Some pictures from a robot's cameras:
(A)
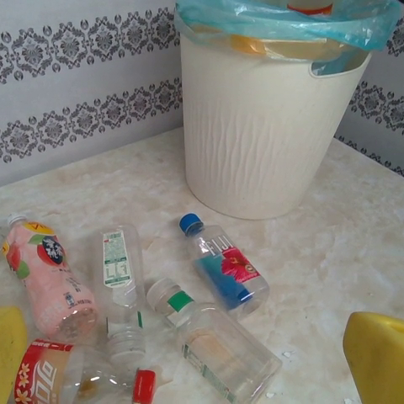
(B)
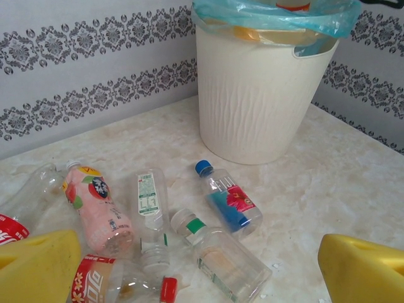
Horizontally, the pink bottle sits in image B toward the left.
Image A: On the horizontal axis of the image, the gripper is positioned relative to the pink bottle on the right.
